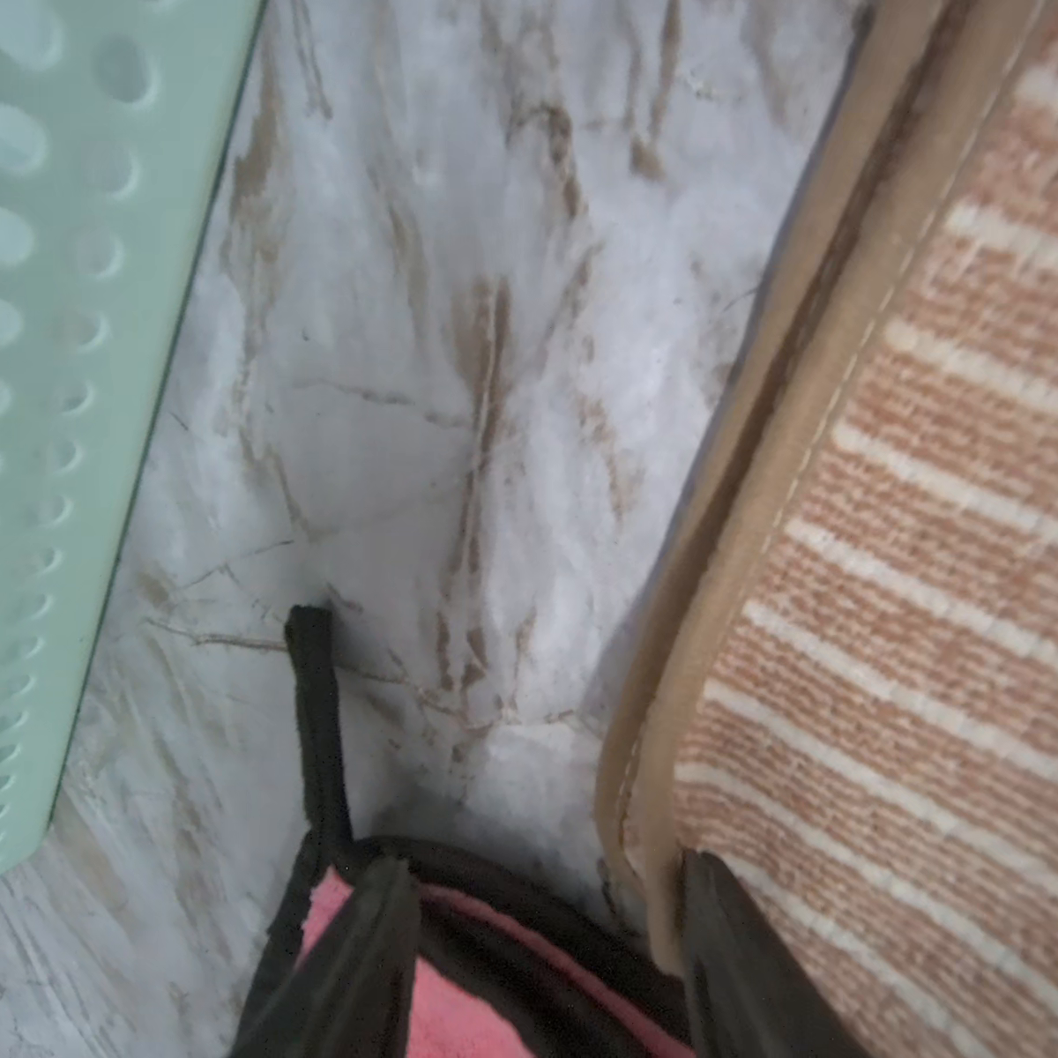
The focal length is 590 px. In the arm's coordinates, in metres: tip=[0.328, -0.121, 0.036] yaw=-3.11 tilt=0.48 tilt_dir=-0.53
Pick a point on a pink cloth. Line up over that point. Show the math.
Pink cloth: pixel (473, 1017)
Spot straight below the gripper: (598, 795)
Gap right in the image ≈ -0.018 m
Gap up in the image ≈ -0.039 m
Image right, in the arm's axes = (cos(yaw), sin(yaw)) = (cos(-3.11), sin(-3.11)) = (-1.000, -0.032)
Image up, in the arm's axes = (-sin(yaw), cos(yaw)) = (0.032, -1.000)
Move = gap right × image right + gap up × image up = -0.018 × (-1.000, -0.032) + (-0.039) × (0.032, -1.000) = (0.017, 0.040) m
New position = tip + move = (0.328, -0.121) + (0.017, 0.040) = (0.345, -0.081) m
Length of the move = √(0.017² + 0.040²) = 0.043 m
Already lined up (within 0.02 m)? 0.043 ≥ 0.02, so no
